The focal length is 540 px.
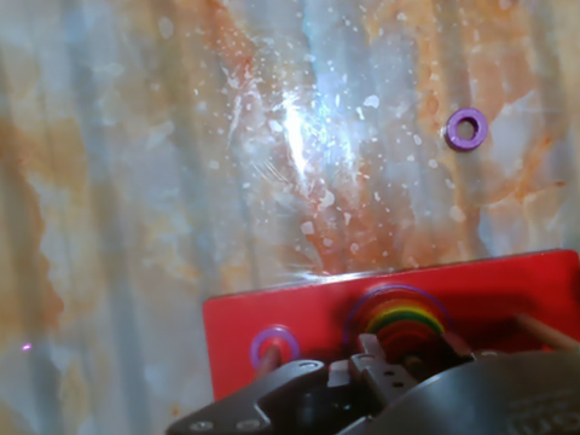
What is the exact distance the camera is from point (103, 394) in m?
0.28

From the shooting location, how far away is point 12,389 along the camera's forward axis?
0.932ft

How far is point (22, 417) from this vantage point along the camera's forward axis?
28.4cm

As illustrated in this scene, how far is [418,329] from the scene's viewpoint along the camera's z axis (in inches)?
7.68

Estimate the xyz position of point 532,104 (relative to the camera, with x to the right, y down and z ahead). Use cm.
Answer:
(11.8, -5.5, 26.2)

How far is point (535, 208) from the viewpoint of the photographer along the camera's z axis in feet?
0.86

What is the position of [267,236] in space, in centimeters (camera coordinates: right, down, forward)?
(-1.1, 0.9, 27.3)

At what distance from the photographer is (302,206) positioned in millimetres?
272

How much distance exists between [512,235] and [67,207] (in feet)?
0.73

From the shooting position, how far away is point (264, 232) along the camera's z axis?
273 millimetres

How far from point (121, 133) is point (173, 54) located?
47mm

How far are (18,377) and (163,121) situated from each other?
0.15m

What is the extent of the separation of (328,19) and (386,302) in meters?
0.14

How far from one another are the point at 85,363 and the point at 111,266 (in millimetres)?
50

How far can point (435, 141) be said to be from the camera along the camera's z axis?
0.872 feet

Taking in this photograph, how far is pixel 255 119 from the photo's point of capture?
273 millimetres

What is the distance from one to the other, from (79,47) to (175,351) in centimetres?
15.9

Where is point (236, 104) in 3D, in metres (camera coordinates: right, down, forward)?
(-0.027, -0.056, 0.273)
